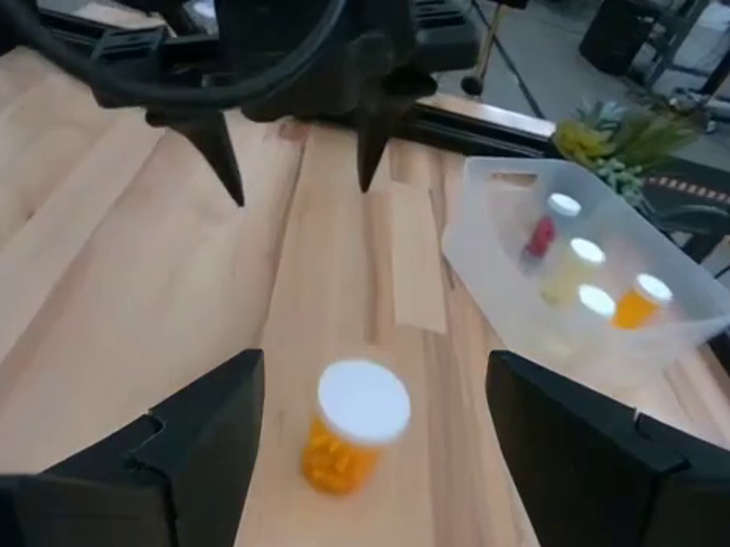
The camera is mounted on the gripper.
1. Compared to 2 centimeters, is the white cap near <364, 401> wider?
yes
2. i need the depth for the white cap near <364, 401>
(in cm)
23.2
